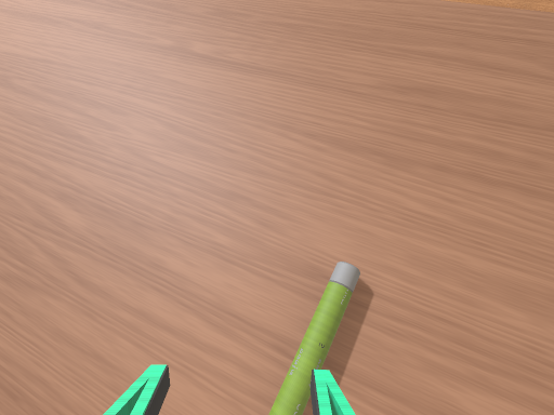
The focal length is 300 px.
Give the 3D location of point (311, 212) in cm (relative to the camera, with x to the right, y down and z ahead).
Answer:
(2.4, 0.3, 21.1)

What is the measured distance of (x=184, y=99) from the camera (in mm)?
283

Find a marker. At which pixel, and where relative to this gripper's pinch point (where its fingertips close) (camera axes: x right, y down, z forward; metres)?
(316, 340), offset (0.033, 0.016, 0.063)

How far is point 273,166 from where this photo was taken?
0.233 metres

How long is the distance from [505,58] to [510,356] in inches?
9.53

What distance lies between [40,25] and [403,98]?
456 millimetres

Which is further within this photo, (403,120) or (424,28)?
(424,28)

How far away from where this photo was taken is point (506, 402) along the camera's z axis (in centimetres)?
14.8

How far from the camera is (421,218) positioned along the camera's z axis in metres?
0.198

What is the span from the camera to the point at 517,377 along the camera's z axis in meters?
0.152

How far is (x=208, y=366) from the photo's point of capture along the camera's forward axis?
17.2 centimetres

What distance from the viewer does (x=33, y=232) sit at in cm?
23.1

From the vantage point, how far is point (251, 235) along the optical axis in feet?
0.682

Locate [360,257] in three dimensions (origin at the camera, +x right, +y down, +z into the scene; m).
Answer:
(0.054, 0.032, 0.191)

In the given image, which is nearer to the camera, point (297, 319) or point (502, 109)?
point (297, 319)

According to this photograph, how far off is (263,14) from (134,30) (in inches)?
6.05

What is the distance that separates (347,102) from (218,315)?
0.650 ft

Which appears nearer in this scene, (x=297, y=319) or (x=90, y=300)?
(x=297, y=319)
